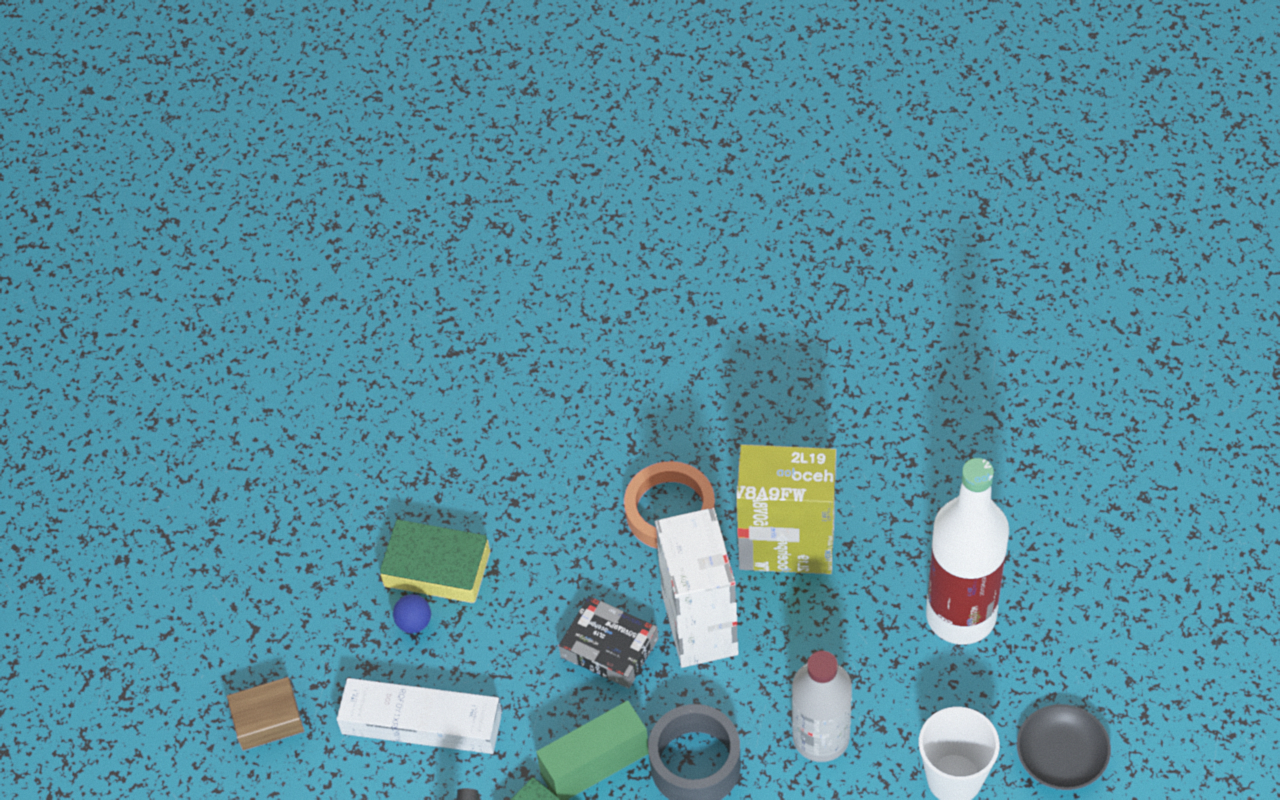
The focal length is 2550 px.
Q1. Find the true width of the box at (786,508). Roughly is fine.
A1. To fit around the box at (786,508), the fingers should spread 0.1 m.

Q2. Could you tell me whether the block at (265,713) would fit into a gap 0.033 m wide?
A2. nope

